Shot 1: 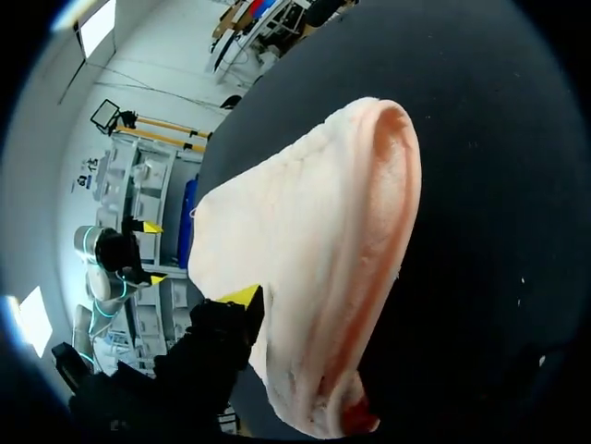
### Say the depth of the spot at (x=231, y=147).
37.8 cm.

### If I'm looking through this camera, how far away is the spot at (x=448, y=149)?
7.1 cm.

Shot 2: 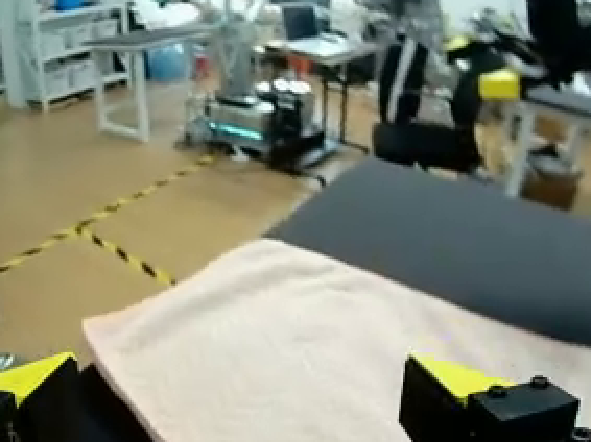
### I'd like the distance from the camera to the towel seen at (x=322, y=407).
36.8 cm.

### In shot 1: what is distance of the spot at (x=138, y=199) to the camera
136.1 cm.

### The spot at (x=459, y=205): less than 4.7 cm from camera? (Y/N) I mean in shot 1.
N.

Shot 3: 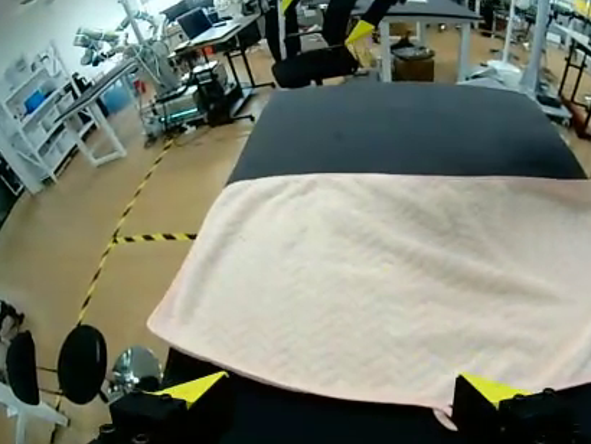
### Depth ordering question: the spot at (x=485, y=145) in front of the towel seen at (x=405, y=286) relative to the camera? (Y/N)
N.

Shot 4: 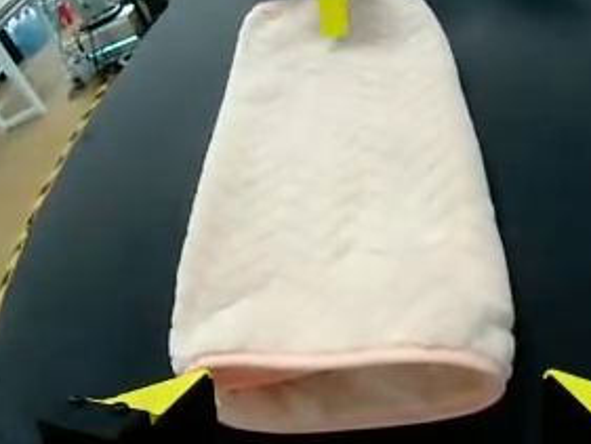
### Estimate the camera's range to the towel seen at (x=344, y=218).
22.8 cm.

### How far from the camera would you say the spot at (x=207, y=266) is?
23.1 cm.

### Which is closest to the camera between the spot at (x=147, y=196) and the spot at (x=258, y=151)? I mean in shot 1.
The spot at (x=258, y=151).

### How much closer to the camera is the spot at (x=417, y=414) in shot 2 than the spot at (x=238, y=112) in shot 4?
20.4 cm.

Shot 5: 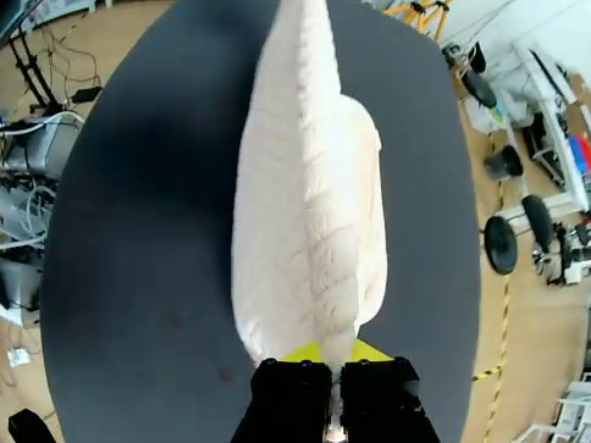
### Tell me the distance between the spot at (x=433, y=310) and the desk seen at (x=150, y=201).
40.8 cm.

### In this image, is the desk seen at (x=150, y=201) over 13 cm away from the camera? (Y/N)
Y.

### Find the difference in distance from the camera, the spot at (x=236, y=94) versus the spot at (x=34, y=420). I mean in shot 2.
259.4 cm.

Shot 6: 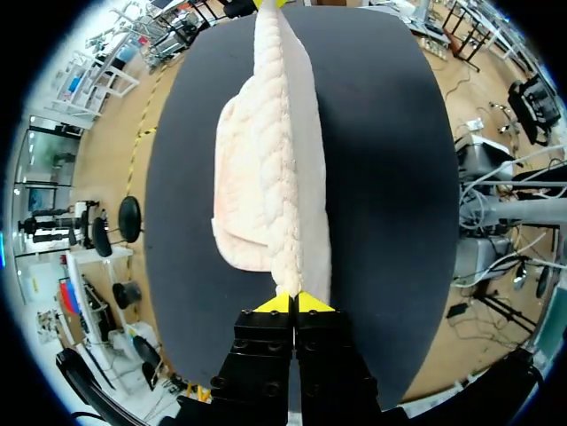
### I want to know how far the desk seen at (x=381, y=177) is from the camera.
26.8 cm.

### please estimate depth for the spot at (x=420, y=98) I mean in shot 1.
8.3 cm.

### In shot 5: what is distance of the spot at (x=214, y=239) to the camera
28.0 cm.

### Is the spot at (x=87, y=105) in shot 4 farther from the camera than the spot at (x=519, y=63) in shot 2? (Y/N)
Y.

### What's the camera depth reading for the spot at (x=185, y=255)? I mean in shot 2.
175.2 cm.

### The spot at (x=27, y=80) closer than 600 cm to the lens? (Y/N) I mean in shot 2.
Y.

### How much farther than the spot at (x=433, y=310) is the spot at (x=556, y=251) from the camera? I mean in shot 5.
111.1 cm.

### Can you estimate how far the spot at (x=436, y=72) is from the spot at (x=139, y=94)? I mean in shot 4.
33.6 cm.

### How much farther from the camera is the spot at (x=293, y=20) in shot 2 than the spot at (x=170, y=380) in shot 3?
182.7 cm.

